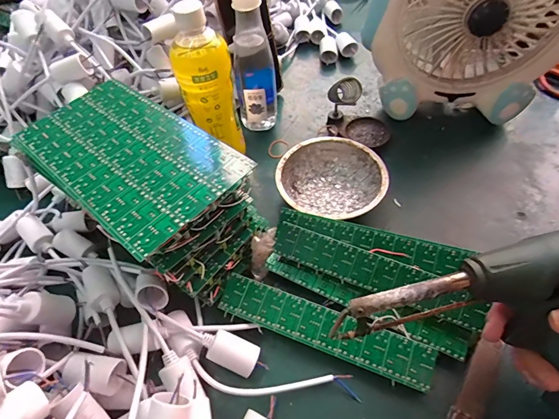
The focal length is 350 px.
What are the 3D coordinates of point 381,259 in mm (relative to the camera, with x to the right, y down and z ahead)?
(99, 49, 349)

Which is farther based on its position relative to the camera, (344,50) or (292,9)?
(292,9)

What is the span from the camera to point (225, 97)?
40.9 cm

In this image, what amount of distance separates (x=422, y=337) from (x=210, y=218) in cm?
22.8

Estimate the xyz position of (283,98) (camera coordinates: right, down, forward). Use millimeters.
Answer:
(6, -178, 564)

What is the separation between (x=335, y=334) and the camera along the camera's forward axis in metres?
0.26

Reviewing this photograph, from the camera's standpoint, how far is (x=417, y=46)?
50.4 centimetres

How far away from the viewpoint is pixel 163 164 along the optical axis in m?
0.28

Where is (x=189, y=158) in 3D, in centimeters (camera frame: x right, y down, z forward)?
(-7.2, -4.1, 27.7)

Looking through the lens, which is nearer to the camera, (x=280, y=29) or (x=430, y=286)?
(x=430, y=286)

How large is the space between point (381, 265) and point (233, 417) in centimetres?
20.0

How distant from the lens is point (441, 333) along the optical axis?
334mm

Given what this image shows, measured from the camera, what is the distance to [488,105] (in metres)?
0.50

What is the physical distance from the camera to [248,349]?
32.5 cm

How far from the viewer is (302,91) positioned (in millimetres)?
577

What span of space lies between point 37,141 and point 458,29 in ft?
1.54

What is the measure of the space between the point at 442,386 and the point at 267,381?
15.5 cm

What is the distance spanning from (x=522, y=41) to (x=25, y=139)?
553 millimetres

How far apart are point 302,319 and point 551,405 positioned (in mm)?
201

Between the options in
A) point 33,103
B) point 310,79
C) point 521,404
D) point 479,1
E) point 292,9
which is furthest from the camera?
point 292,9

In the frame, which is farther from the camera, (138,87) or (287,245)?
(138,87)

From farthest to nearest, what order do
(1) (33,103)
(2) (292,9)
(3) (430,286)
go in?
(2) (292,9), (1) (33,103), (3) (430,286)

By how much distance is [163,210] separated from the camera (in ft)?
0.81
